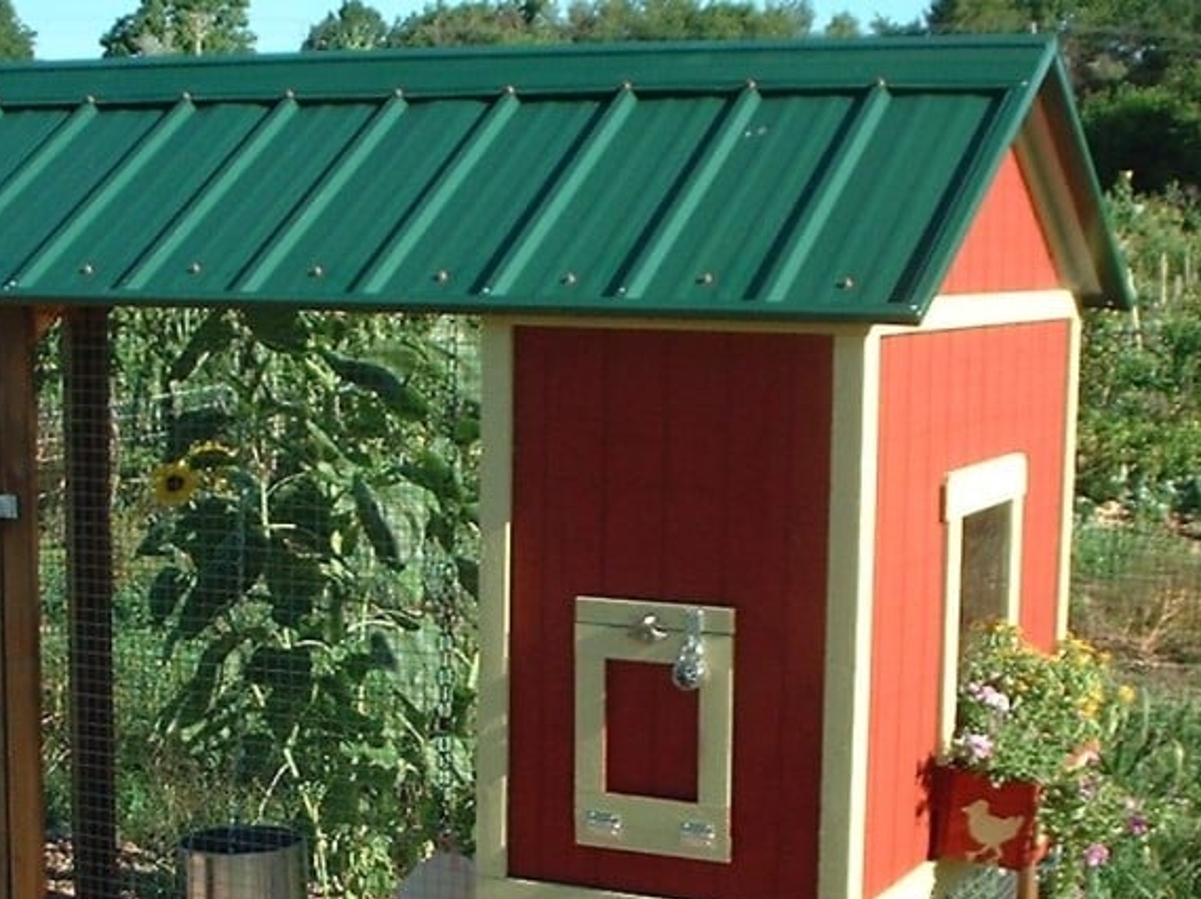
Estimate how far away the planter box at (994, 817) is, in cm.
393.2
